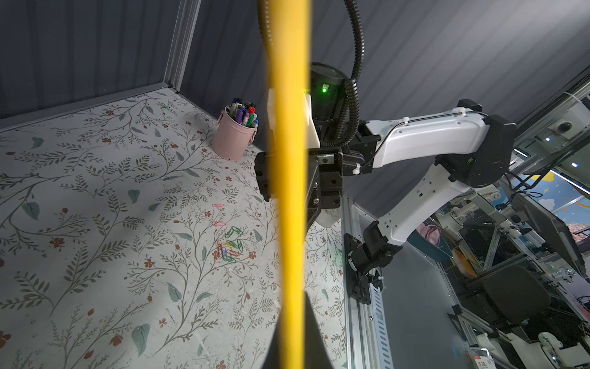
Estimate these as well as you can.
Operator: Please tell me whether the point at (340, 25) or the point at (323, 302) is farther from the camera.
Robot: the point at (340, 25)
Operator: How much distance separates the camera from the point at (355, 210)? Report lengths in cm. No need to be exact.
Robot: 83 centimetres
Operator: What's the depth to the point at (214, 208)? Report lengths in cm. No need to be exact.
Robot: 47 centimetres
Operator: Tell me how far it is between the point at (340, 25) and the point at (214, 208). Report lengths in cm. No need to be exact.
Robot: 57 centimetres
